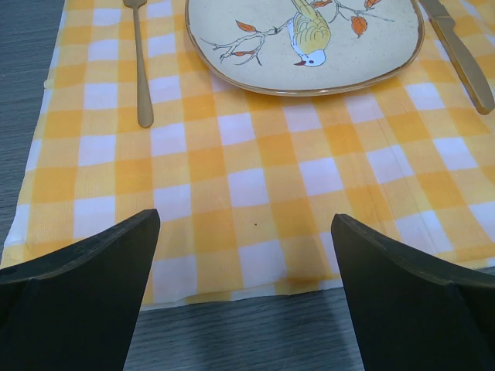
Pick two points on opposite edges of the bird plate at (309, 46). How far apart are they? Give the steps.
Physical size: about 17.7 cm
Edge pixels: (196, 47), (419, 47)
Apparent size = 419 - 196 = 223 px
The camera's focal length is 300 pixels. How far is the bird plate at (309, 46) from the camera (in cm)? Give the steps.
Distance from the camera = focal length * physical size / apparent size = 300 * 17.7 / 223 = 23.8 cm
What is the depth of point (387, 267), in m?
0.09
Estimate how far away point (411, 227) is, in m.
0.18
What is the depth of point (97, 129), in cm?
22.7
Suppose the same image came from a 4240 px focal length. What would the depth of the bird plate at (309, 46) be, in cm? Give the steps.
Distance from the camera = focal length * physical size / apparent size = 4240 * 17.7 / 223 = 336.5 cm
